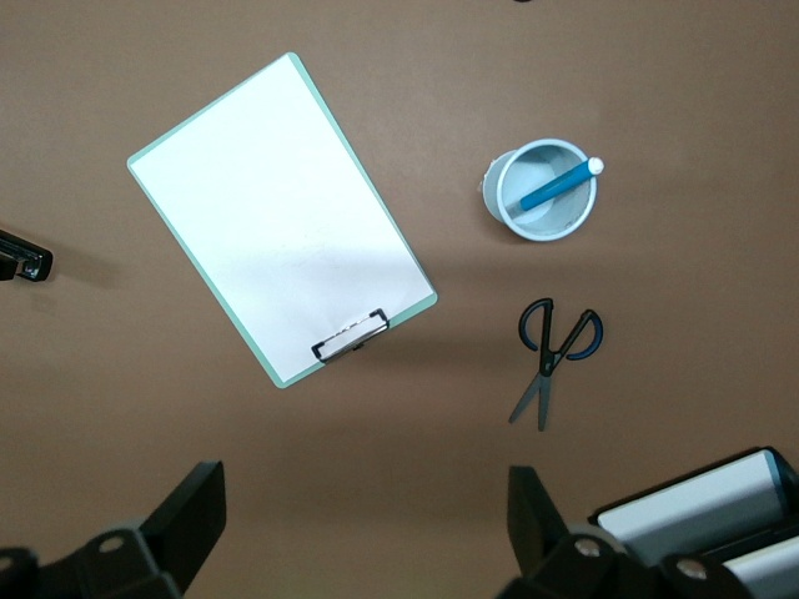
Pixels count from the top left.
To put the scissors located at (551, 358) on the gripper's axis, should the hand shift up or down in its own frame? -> down
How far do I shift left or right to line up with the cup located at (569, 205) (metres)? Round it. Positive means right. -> 0.18
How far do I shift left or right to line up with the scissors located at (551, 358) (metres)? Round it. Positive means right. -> 0.19
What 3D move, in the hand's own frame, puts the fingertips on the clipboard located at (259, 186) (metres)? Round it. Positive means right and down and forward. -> (-0.14, -0.14, 0.39)
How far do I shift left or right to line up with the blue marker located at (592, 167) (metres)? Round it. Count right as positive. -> 0.18
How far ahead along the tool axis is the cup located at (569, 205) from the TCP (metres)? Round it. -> 0.32
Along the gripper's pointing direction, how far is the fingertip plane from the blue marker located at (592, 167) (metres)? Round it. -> 0.26
